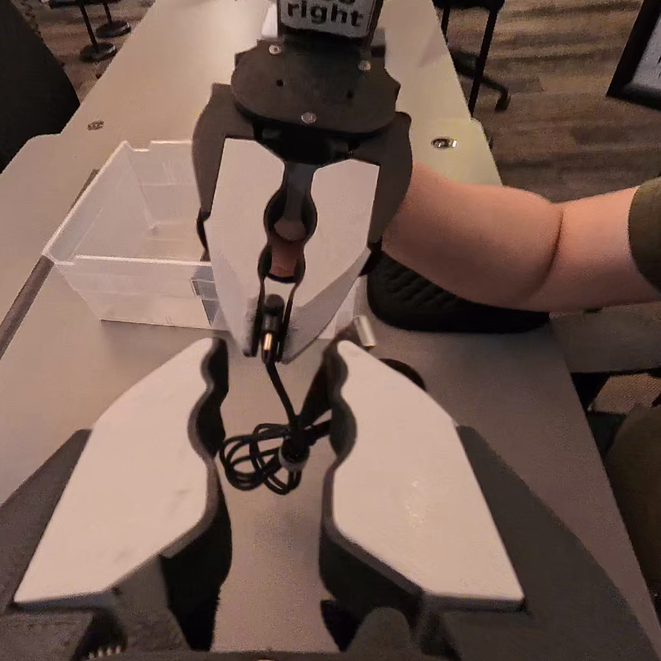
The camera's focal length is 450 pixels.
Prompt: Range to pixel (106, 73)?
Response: around 1.019 meters

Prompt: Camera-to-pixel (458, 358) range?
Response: around 0.459 meters

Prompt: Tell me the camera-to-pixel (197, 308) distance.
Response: around 0.450 meters

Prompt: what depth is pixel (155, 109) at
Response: around 0.887 meters

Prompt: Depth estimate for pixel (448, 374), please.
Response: around 0.445 meters

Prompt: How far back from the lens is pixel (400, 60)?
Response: around 1.005 meters

